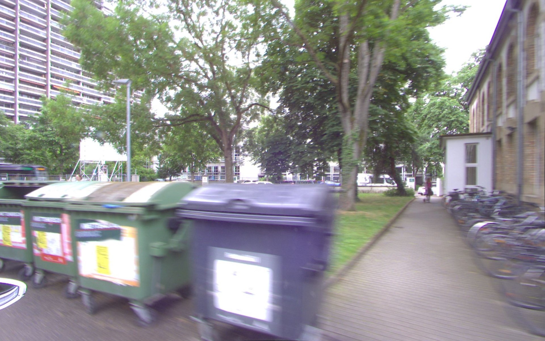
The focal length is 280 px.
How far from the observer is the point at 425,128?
32082 millimetres

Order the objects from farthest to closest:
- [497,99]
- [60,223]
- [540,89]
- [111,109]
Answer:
1. [497,99]
2. [111,109]
3. [540,89]
4. [60,223]

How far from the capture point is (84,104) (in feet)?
43.8

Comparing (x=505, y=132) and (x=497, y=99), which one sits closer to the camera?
(x=505, y=132)

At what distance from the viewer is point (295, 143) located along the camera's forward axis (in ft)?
61.5

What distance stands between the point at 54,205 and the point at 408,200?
2033 cm

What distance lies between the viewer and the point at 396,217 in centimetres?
1096

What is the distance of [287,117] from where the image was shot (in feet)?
64.8

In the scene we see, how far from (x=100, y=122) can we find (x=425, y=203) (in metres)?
19.3

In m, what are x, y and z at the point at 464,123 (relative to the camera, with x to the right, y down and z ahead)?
(19.56, -5.09, 28.37)

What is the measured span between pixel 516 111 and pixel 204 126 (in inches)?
578

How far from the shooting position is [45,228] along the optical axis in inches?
145

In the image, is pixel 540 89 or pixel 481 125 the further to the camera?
pixel 481 125

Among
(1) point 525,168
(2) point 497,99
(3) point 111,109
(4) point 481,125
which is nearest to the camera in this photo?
(1) point 525,168

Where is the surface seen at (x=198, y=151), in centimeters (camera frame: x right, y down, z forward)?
(-608, -191, 2289)

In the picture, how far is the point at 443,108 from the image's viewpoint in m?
30.7

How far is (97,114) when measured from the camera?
1144 centimetres

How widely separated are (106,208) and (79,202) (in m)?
0.48

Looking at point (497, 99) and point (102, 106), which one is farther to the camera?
point (497, 99)

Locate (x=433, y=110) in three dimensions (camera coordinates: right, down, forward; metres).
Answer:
(17.71, -6.84, 30.64)

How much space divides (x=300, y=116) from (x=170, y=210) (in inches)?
576

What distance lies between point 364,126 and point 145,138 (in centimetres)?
1181

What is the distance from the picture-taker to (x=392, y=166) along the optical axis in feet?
76.1
